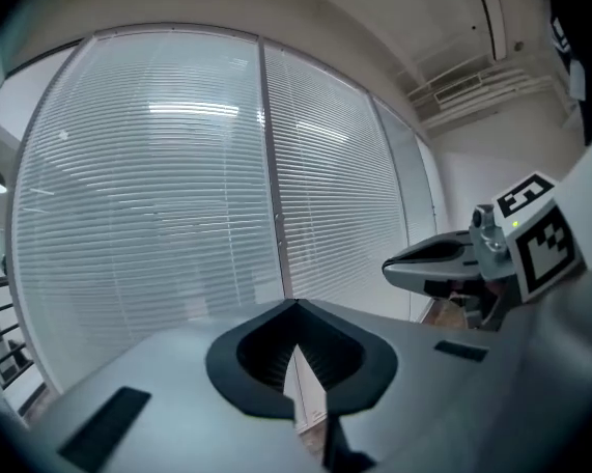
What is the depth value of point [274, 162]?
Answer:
The depth is 22.7 inches.
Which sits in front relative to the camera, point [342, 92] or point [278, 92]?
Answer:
It looks like point [278, 92] is nearer.
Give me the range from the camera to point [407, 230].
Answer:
43.9 inches, roughly.
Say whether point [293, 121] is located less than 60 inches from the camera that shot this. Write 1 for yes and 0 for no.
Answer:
1
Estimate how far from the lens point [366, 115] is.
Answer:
Maybe 41.8 inches.
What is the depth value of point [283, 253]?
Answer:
I'd say 22.1 inches.
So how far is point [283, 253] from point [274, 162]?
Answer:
I'd say 14.1 inches.
